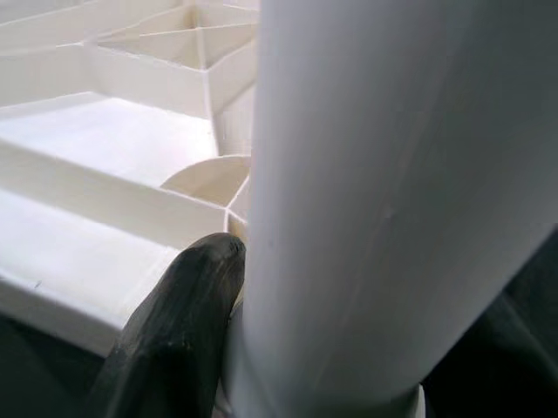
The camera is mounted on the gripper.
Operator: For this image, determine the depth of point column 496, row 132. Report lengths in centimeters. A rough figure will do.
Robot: 4cm
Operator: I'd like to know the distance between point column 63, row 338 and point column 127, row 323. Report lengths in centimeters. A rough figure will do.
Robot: 8cm
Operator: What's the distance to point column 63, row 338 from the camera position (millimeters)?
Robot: 124mm
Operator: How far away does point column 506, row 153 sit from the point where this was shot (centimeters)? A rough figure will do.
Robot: 4cm
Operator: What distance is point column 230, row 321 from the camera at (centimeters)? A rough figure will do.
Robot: 7cm
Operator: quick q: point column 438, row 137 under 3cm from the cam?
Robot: No
